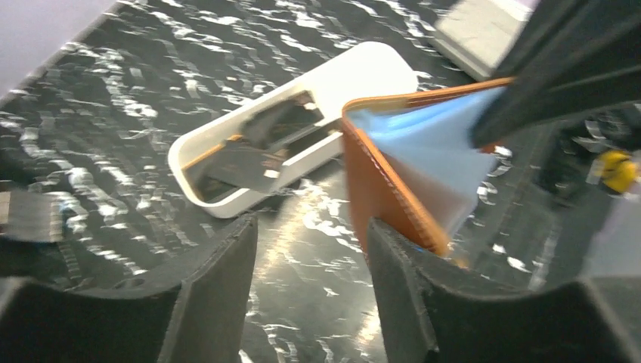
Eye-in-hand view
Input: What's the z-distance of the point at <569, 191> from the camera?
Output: 491 mm
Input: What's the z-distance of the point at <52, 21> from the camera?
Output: 498 mm
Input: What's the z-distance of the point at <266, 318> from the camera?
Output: 416 mm
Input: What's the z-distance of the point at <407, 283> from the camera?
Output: 85 mm
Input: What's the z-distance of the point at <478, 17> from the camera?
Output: 538 mm
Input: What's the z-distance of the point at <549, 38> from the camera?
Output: 121 mm
